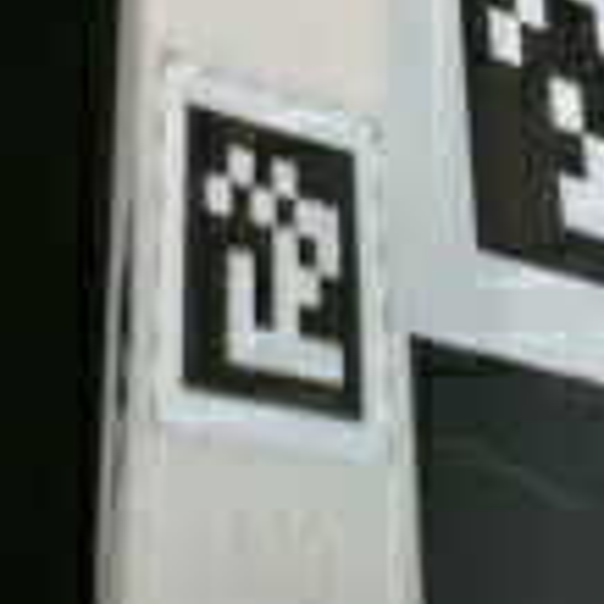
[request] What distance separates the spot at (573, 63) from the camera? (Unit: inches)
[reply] About 6.5 inches
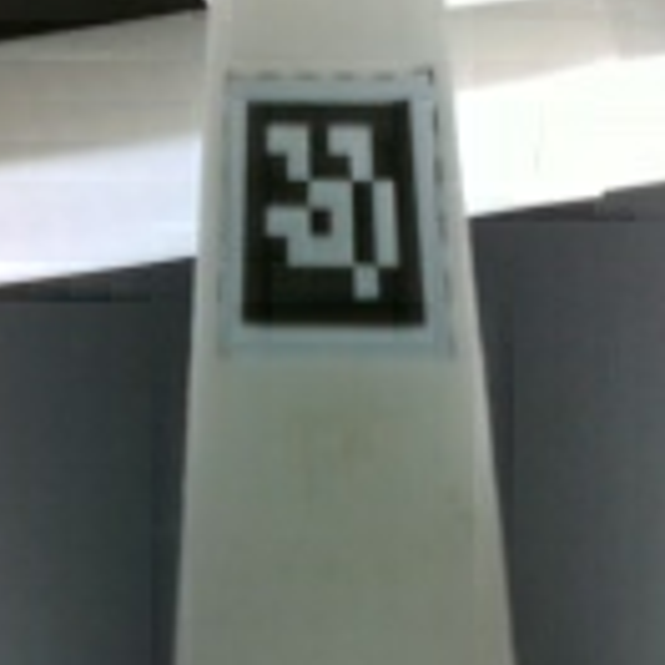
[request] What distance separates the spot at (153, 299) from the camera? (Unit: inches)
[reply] About 9.5 inches
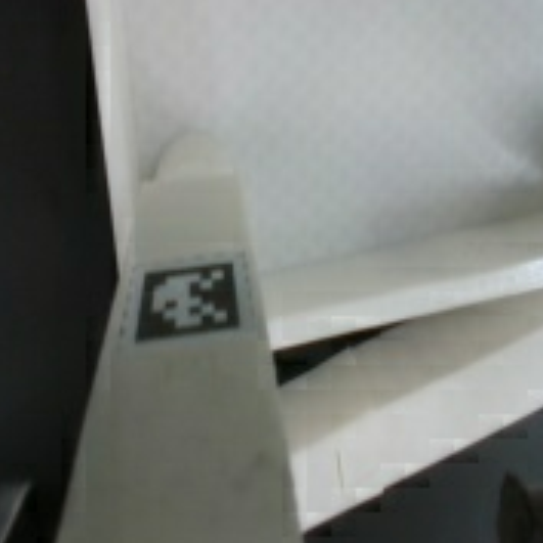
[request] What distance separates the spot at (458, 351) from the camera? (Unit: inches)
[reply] About 7.5 inches
